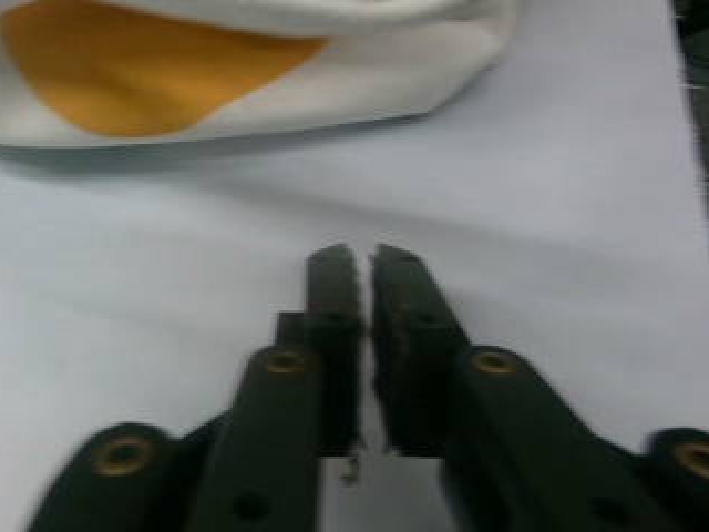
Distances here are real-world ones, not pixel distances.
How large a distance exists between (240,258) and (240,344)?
0.028 metres

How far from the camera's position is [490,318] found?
0.444ft

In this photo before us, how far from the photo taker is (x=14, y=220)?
140 millimetres

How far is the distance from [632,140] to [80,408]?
18.9 centimetres

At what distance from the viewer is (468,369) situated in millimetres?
73

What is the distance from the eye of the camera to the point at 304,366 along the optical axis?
0.238 ft

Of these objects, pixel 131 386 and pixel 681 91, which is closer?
pixel 131 386

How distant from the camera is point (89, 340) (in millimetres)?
123

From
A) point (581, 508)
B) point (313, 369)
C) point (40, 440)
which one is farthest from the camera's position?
point (40, 440)

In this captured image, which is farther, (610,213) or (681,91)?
(681,91)

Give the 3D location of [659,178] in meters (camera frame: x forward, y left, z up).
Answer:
(0.164, -0.098, 0.028)

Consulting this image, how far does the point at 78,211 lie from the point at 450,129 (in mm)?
127

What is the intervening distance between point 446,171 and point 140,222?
3.94 inches

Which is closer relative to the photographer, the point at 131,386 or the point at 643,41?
the point at 131,386

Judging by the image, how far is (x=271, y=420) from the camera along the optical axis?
0.199 ft

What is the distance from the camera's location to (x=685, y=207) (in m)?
0.159

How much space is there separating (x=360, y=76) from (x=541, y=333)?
92mm

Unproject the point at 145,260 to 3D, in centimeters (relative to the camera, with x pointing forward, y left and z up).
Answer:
(13.8, 6.2, 0.2)

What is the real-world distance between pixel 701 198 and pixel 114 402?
18.3cm

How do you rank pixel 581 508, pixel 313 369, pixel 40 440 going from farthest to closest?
pixel 40 440
pixel 313 369
pixel 581 508

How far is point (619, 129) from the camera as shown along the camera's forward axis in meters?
0.173

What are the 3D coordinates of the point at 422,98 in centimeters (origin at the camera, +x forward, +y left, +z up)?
(16.0, -2.2, 5.5)

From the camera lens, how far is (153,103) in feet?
0.448
